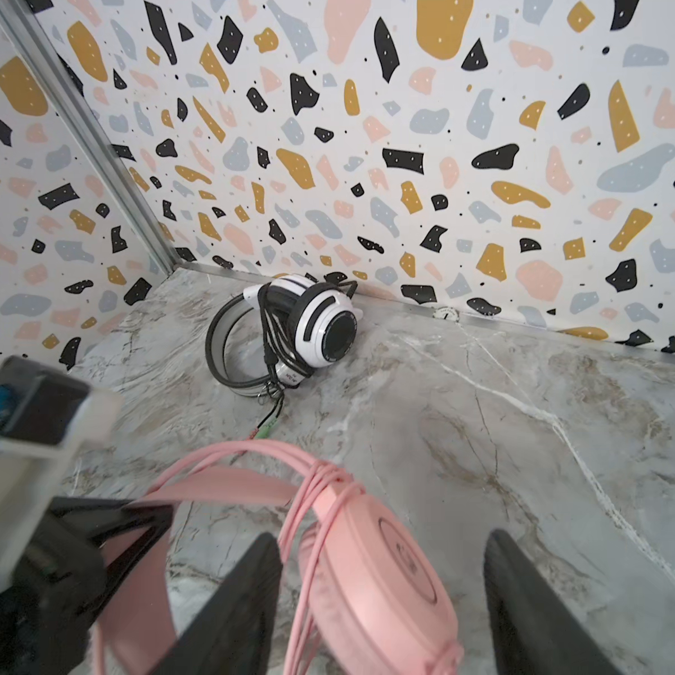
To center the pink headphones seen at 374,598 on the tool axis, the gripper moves 0.2 centimetres left and 10.3 centimetres down.
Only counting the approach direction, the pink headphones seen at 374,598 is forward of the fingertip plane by 4.9 centimetres.
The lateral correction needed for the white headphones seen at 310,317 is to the left.
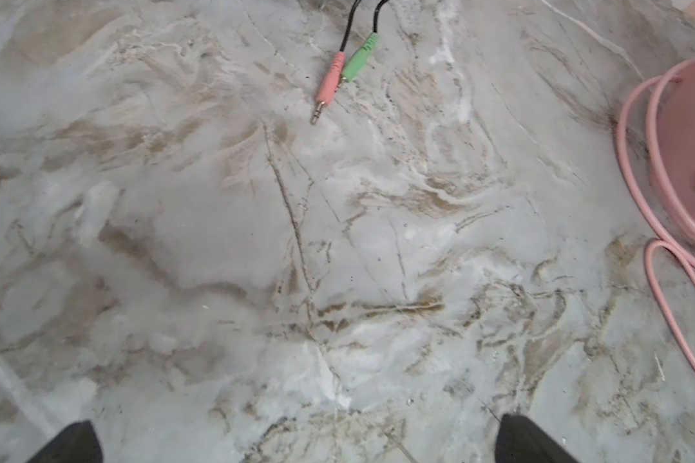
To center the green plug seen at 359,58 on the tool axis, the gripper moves 3.9 centimetres right and 4.1 centimetres up.
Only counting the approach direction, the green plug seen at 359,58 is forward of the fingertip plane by 21.4 centimetres.
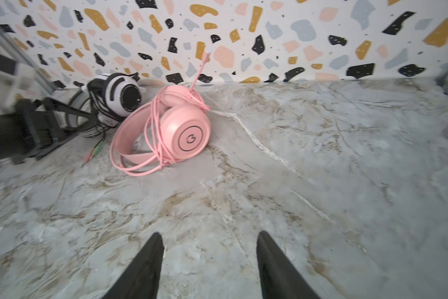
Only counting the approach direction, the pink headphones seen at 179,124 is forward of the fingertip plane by 21.7 centimetres.
